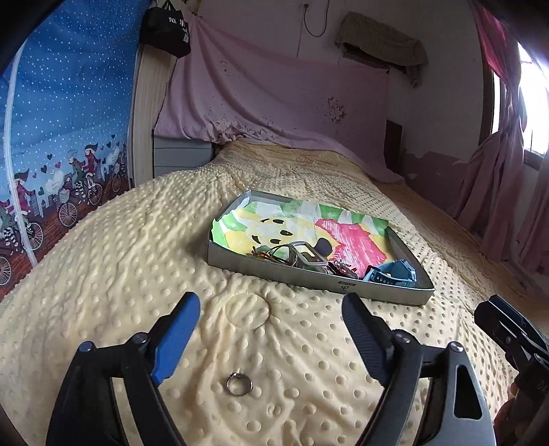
Input: Given the pink sheet at 274,96 and the shallow grey tray at 274,270, return the one closer to the camera.
A. the shallow grey tray
B. the pink sheet
Output: A. the shallow grey tray
Input: How far does the camera sit from the blue watch at 394,273?
A. 19.1 centimetres
B. 12.2 centimetres
C. 30.0 centimetres
Output: C. 30.0 centimetres
Input: Is the bedspread at 137,274 more in the foreground than the spot at 264,75?
A. No
B. Yes
Output: B. Yes
Input: Camera-wise, the spot at 282,173 or the spot at 359,137, which is closer?
A. the spot at 359,137
B. the spot at 282,173
Output: B. the spot at 282,173
Input: Estimate the distance from the camera to the spot at 287,73.
A. 126.8 centimetres
B. 64.3 centimetres
C. 16.5 centimetres
D. 32.6 centimetres
Output: A. 126.8 centimetres
Input: depth from camera for the spot at 149,152
A. 115.1 centimetres
B. 168.3 centimetres
Output: A. 115.1 centimetres
